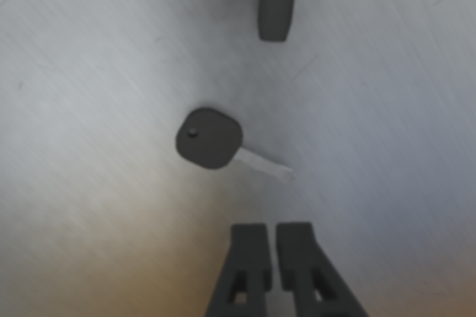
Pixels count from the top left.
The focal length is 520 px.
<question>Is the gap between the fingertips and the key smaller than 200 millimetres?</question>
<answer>yes</answer>
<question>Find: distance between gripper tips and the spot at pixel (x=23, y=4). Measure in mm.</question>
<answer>~116 millimetres</answer>
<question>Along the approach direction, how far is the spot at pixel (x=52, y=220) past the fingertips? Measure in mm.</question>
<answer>~83 millimetres</answer>
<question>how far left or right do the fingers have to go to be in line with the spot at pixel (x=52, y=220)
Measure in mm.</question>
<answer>left 84 millimetres</answer>
